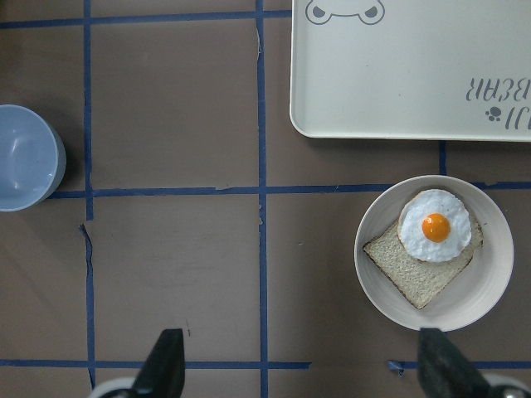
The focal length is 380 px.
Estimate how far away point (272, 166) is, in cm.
52.2
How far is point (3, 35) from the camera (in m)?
0.539
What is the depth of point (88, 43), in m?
0.533
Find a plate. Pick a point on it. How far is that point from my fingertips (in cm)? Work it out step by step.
Where the fingertips would meet: pixel (297, 338), depth ≈ 16.0 cm
Plate: pixel (474, 292), depth ≈ 50.0 cm
Forward = object depth - fingertip depth = 50.0 - 16.0 = 34.0 cm
Right of the fingertips ≈ 25.7 cm
Down from the fingertips ≈ 6.2 cm
Straight-line distance = √(forward² + right² + down²) = √(34.0² + 25.7² + 6.2²) = 43.1 cm
